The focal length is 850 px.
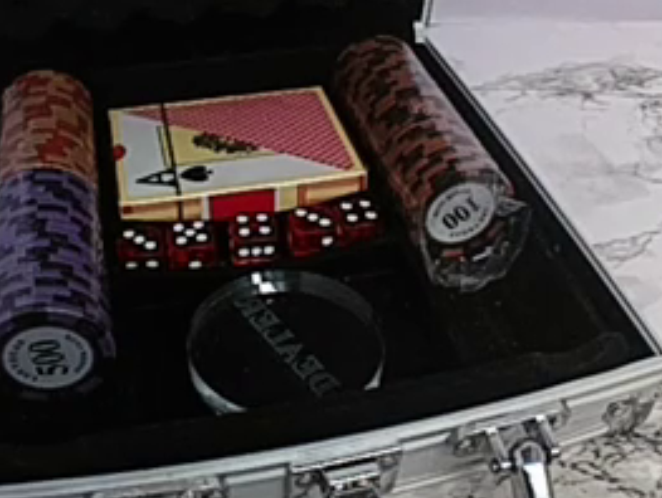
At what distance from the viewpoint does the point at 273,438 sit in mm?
213

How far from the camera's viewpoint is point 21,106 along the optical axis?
0.988 ft

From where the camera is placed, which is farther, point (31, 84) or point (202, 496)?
point (31, 84)

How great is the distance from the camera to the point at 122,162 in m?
0.309

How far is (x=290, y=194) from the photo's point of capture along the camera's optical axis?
0.307m

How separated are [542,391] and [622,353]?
0.094 feet

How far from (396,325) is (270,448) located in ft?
0.260

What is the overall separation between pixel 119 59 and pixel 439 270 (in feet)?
0.533

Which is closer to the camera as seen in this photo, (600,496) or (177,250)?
(600,496)

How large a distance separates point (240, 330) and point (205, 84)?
0.416 ft

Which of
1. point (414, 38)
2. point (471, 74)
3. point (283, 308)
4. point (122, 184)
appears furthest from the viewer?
point (471, 74)

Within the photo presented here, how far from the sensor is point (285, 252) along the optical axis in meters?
0.296

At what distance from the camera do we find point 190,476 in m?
0.203

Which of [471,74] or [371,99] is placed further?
[471,74]

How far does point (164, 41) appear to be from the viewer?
35.0 centimetres

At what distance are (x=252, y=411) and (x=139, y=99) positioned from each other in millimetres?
172

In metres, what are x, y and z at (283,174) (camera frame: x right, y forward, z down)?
(-0.017, 0.308, -0.027)

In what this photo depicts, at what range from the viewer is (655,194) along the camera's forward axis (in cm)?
35.3

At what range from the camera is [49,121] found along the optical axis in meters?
0.295

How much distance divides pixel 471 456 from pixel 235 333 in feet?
0.276

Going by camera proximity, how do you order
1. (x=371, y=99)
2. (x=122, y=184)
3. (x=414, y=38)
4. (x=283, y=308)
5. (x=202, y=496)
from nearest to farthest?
(x=202, y=496) → (x=283, y=308) → (x=122, y=184) → (x=371, y=99) → (x=414, y=38)

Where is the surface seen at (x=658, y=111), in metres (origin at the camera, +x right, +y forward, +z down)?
(0.166, 0.405, -0.066)

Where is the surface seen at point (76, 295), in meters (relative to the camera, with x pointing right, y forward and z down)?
(-0.072, 0.235, 0.014)
